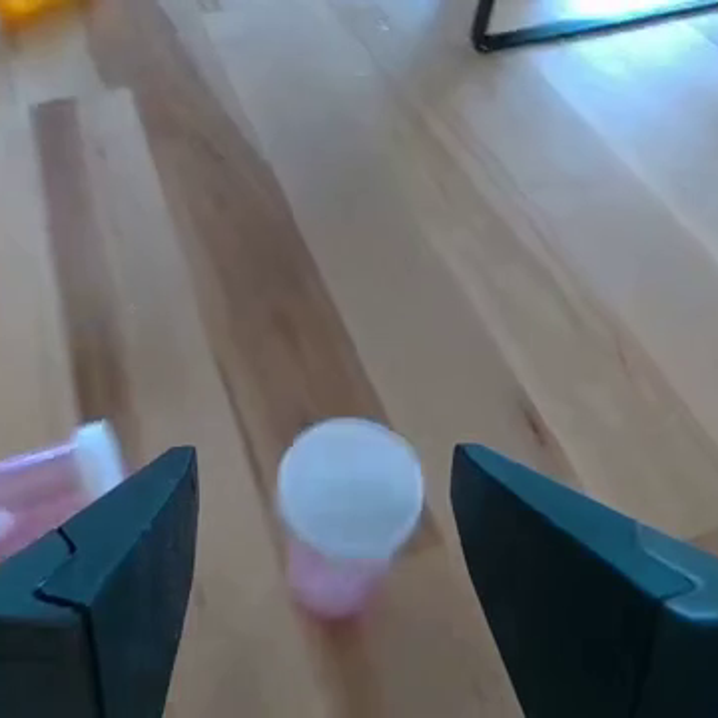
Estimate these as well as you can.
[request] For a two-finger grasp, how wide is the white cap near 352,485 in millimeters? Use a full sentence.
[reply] The white cap near 352,485 measures 27 millimetres across.
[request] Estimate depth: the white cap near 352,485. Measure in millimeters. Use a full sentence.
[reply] Along the camera's viewing axis, the white cap near 352,485 is 122 millimetres out.
